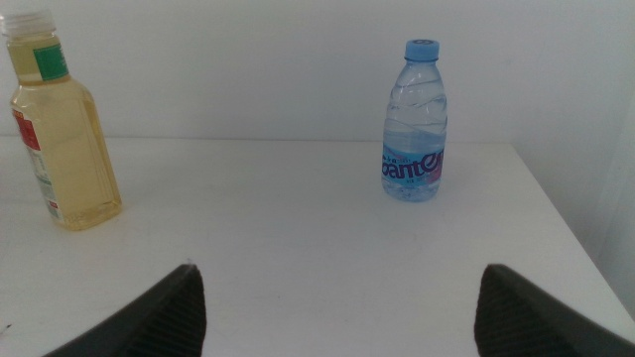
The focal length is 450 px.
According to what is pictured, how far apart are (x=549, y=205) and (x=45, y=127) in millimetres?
495

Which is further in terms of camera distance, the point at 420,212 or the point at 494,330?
the point at 420,212

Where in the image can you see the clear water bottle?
(415, 125)

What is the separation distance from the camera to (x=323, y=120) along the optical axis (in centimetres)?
63.2

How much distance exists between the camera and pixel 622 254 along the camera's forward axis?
22.75 inches

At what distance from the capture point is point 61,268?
399mm

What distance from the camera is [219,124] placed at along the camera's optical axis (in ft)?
2.13

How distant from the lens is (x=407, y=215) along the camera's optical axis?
466 mm

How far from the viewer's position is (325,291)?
368 mm

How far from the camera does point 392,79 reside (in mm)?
594

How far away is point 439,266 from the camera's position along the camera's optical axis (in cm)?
39.2

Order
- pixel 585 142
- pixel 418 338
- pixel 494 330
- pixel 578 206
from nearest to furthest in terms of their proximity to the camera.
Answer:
pixel 494 330
pixel 418 338
pixel 585 142
pixel 578 206

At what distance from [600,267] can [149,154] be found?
64.3 centimetres

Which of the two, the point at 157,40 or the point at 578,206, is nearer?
the point at 157,40

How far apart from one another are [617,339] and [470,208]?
410 millimetres

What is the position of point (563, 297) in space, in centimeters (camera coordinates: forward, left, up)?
(35.0, -19.1, -9.3)

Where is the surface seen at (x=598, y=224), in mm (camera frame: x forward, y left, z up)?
(638, -398, -66)

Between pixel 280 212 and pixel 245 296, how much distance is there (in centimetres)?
12.9
